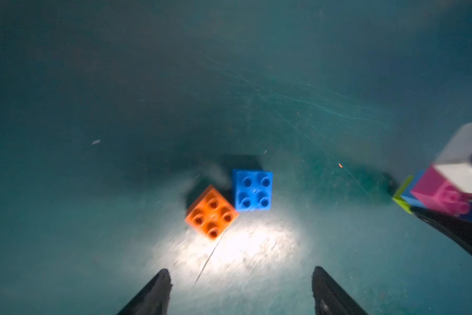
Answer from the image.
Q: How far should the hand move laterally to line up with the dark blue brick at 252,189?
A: 9 mm right, approximately.
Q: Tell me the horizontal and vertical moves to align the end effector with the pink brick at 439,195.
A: You'd go 167 mm right and 1 mm up.
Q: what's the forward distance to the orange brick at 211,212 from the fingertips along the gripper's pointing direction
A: 48 mm from the fingertips.
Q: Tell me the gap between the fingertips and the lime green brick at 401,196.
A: 201 mm in a straight line.
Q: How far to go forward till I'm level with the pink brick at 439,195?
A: 60 mm more.
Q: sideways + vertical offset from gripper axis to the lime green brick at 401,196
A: You'd move 175 mm right and 27 mm down.
